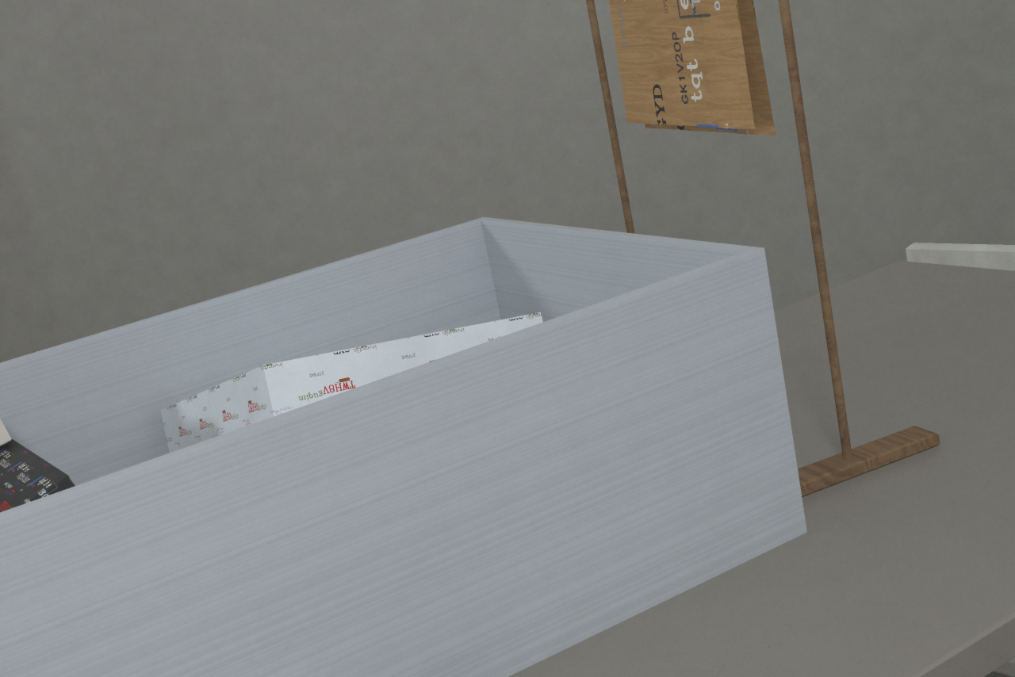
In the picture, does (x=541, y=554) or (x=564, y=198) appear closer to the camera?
(x=541, y=554)

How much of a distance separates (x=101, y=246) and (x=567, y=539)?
145.72 inches

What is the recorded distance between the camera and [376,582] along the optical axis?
0.86 metres

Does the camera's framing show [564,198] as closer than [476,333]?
No

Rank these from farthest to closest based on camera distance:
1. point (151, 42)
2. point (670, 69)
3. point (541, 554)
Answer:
point (151, 42) → point (670, 69) → point (541, 554)

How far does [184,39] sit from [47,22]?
415 mm

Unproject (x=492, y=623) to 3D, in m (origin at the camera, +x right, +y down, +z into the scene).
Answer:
(-0.010, 0.185, 0.913)

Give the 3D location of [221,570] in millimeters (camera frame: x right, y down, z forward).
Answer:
(-165, 134, 812)

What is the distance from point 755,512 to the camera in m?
1.02

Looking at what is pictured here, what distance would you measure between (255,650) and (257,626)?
14 mm

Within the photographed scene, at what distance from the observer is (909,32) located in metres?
4.07

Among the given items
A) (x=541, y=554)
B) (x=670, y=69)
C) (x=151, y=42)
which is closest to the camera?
(x=541, y=554)

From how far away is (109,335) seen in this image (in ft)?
3.79

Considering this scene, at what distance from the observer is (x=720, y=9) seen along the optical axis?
110.9 centimetres

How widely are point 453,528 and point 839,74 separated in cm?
349.6

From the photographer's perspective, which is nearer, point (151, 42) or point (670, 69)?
point (670, 69)

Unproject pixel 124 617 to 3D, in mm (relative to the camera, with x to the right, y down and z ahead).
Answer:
(-214, 156, 786)

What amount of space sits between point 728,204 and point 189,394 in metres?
3.21

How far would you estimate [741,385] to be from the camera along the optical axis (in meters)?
0.99

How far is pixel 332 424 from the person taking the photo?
836 millimetres

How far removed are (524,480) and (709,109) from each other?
1.347 ft

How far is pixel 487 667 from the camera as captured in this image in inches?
36.03

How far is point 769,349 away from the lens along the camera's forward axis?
1.00 m
